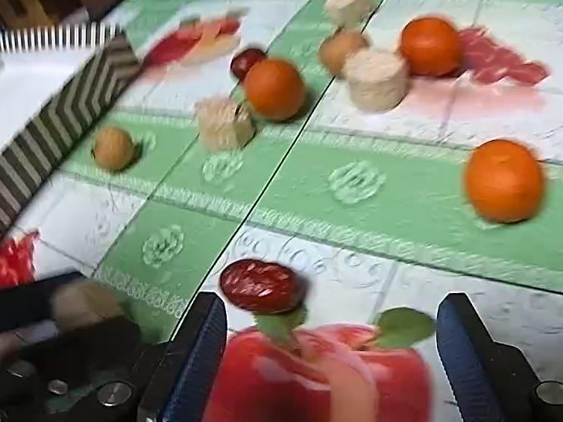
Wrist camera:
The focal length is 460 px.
Looking through the camera, the wrinkled red date at (253, 285) is about 15cm away.
The physical width of the wrinkled red date at (253, 285) comes out to 2cm.
The depth of the orange at (502, 174) is 15cm.
